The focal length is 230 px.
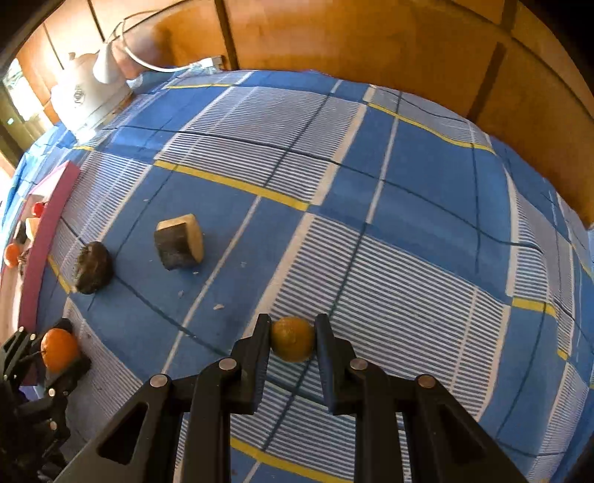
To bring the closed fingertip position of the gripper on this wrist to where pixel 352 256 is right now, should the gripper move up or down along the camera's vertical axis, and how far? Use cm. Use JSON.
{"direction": "up", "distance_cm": 3.8}

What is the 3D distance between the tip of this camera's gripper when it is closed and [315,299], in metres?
0.018

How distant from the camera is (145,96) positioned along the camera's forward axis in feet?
0.910

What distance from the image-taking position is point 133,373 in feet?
0.378

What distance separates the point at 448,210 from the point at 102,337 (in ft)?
0.951

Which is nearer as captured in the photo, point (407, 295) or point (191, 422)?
point (191, 422)

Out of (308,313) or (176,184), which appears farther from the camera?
(176,184)

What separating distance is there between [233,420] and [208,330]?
0.187 feet

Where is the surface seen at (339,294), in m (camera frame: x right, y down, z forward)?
(0.028, 0.020, 0.132)

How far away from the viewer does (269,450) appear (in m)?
0.096

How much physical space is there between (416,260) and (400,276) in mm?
18

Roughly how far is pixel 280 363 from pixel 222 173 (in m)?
0.148

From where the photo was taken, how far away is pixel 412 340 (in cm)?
11.8

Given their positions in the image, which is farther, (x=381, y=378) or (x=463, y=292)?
(x=463, y=292)

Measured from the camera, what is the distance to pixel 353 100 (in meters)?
0.200

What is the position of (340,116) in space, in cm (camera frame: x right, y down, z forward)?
(4.9, -14.3, 19.3)

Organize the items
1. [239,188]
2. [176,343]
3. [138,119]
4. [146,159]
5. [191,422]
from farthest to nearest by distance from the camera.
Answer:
[138,119] → [146,159] → [239,188] → [176,343] → [191,422]

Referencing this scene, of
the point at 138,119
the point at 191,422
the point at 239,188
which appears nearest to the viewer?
the point at 191,422

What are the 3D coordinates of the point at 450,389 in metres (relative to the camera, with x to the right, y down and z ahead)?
(0.102, 0.083, 0.102)

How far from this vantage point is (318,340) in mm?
100

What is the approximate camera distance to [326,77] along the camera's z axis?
0.224 meters

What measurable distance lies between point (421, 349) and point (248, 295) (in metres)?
0.112

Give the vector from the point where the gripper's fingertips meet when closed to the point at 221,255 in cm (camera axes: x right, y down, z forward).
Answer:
(-4.7, -3.9, 1.7)

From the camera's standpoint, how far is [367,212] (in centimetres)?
15.0

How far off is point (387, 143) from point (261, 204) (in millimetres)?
129

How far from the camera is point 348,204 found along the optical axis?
154mm

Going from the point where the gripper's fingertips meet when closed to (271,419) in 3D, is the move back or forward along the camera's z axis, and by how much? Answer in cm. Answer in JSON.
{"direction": "back", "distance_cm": 2.4}
